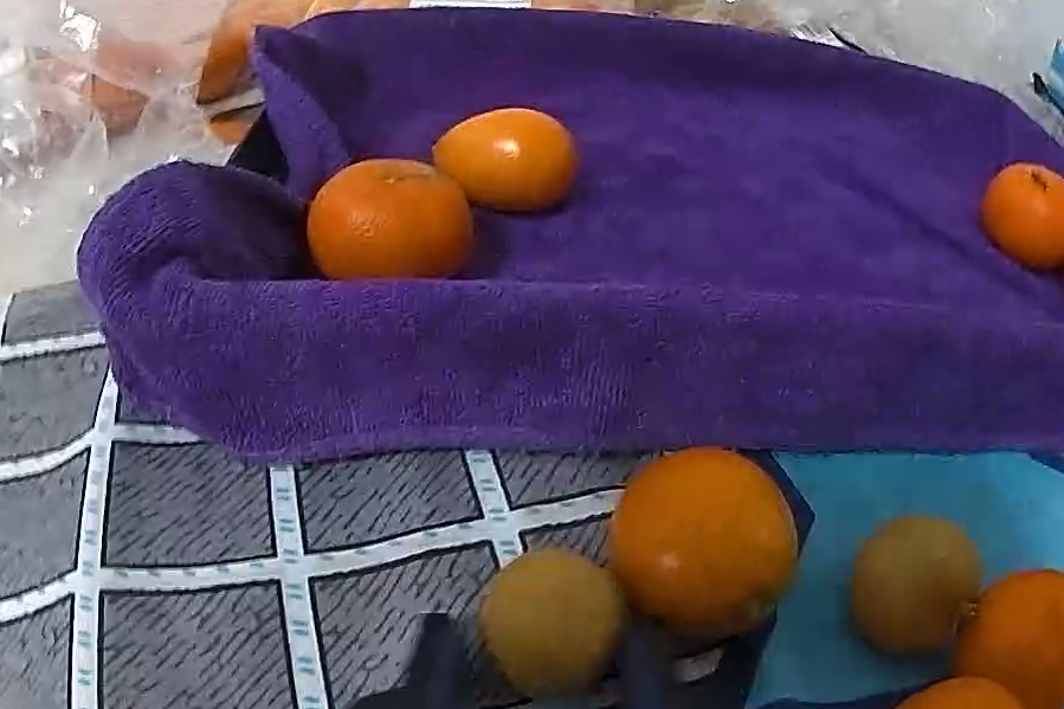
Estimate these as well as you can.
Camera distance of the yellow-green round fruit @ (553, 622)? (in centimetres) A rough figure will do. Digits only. 11
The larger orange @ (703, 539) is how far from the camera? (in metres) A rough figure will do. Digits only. 0.12
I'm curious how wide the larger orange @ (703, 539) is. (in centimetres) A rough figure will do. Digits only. 3
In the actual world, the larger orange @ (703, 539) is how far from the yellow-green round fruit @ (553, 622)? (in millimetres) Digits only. 28
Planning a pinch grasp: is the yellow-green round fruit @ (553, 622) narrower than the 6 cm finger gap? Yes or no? Yes.
